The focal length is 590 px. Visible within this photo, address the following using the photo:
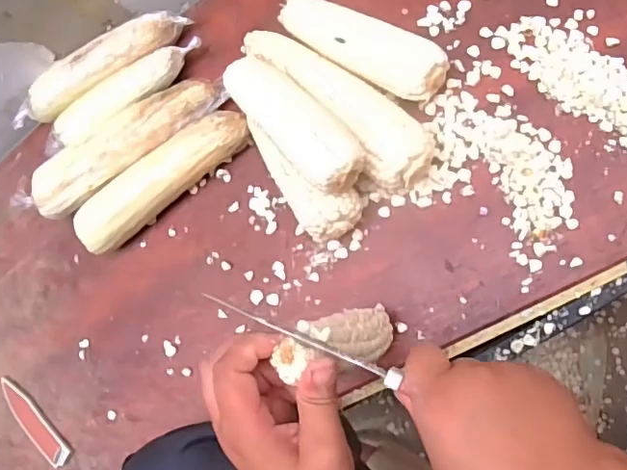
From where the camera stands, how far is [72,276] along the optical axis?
1.813 ft

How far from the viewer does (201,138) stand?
1.568ft

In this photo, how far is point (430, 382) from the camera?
27.0 centimetres

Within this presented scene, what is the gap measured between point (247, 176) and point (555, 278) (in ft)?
0.864

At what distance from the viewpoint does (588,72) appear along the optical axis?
0.419 meters

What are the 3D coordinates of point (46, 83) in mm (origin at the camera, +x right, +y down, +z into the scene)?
(-265, -159, 533)

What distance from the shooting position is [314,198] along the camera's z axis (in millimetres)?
432

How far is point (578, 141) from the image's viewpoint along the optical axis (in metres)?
0.421

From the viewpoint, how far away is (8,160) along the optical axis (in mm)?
601

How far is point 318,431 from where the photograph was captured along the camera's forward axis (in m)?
0.303

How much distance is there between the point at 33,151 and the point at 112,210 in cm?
18.3

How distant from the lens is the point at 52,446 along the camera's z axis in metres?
0.539

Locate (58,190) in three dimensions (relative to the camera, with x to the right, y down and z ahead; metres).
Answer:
(-0.235, -0.049, 0.508)

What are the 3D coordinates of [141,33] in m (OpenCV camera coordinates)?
(-0.160, -0.192, 0.513)
